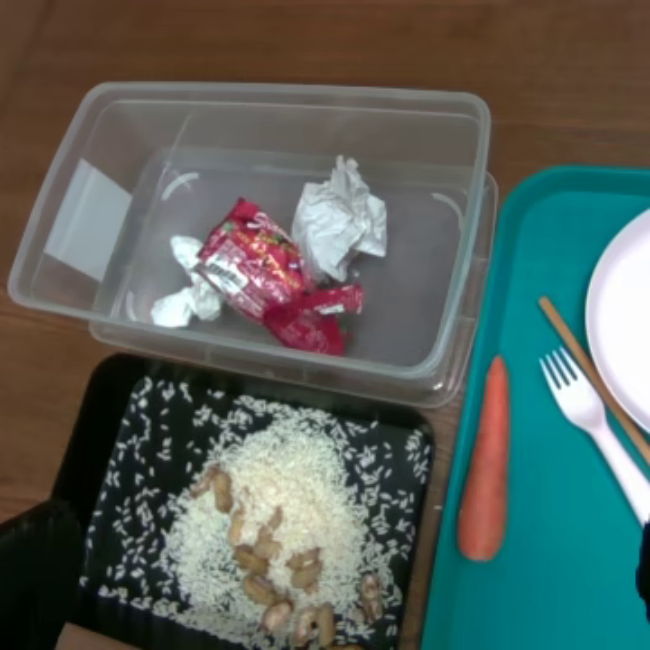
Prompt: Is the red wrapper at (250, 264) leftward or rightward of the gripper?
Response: left

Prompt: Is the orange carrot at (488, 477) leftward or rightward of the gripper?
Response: right

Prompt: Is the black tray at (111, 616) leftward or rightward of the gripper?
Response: left

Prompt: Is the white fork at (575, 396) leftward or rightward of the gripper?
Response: right

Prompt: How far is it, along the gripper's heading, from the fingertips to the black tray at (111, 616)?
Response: 216 mm

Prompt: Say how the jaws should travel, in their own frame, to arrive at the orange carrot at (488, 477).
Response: 79 mm to the right / 175 mm down / 219 mm forward

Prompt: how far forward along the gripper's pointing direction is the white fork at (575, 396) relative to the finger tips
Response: 254 mm

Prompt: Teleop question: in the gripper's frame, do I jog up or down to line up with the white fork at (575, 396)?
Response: down

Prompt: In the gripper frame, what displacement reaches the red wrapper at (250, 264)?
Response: 82 mm to the left / 74 mm down / 329 mm forward

